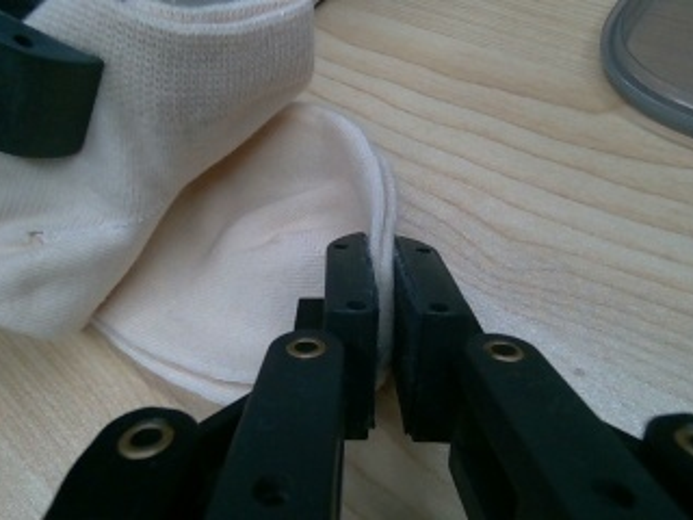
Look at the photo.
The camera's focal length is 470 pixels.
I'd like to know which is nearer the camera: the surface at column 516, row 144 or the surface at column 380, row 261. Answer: the surface at column 380, row 261
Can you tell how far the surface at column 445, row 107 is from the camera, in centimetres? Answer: 14.7 centimetres
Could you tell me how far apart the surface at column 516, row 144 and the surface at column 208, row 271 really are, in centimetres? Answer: 9.3 centimetres
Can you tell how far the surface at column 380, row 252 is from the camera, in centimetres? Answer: 9.7 centimetres
